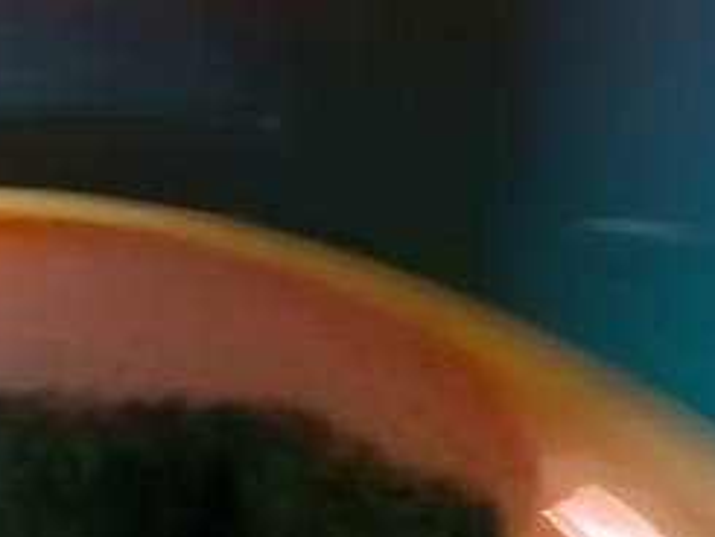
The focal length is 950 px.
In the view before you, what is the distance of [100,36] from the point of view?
0.283 feet

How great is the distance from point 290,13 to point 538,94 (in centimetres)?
2.3

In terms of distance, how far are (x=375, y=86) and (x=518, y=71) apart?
0.01 m

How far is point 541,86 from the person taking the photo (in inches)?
3.41

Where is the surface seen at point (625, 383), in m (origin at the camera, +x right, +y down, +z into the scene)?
(0.024, 0.011, 0.094)

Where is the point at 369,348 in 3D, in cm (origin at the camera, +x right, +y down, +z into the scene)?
(0.1, 0.8, 9.3)

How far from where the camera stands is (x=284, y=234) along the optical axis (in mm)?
92

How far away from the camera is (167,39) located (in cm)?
8.6

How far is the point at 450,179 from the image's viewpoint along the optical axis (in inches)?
3.51

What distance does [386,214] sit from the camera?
0.296 ft

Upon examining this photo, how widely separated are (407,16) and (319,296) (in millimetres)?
27

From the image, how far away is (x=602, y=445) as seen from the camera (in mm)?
96

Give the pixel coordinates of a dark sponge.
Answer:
(129,503)

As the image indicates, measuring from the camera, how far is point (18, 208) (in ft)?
0.30
